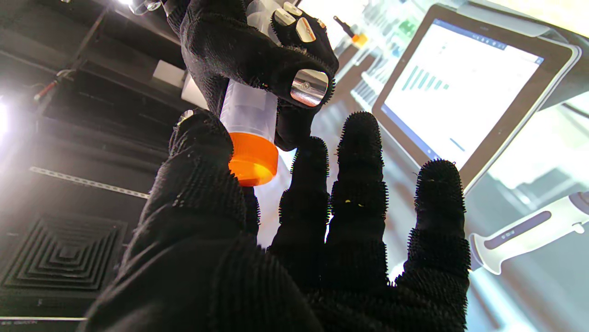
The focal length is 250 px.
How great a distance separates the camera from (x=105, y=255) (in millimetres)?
1803

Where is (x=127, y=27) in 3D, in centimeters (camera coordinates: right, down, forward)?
(-269.0, -225.1, 408.1)

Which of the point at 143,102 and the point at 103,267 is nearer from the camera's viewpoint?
the point at 103,267

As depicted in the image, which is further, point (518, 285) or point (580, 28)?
point (518, 285)

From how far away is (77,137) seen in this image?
2719 mm

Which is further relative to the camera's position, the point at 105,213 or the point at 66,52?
the point at 66,52

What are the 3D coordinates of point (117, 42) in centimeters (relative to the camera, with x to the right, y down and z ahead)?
(-283.6, -199.7, 405.4)

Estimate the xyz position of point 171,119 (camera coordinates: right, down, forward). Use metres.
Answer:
(-1.732, -0.663, 3.617)

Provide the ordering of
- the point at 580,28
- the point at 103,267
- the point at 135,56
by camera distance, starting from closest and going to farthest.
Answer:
1. the point at 580,28
2. the point at 103,267
3. the point at 135,56

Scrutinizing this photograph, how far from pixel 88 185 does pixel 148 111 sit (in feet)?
4.72

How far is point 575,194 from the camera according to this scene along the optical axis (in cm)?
42.5

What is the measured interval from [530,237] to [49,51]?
446.7 centimetres

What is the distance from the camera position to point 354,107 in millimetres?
887

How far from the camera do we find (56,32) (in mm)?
3474

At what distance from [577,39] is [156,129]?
383.7 centimetres

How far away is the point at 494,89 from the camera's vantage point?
1.905 ft

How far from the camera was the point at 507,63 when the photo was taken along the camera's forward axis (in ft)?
1.89

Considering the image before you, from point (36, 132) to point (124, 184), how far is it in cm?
97.8

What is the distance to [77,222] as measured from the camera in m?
1.81

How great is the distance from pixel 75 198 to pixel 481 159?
2926 millimetres

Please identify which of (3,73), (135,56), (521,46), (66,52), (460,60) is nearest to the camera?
(521,46)

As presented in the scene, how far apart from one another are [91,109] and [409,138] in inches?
147.21

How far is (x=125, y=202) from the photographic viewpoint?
245.5 centimetres
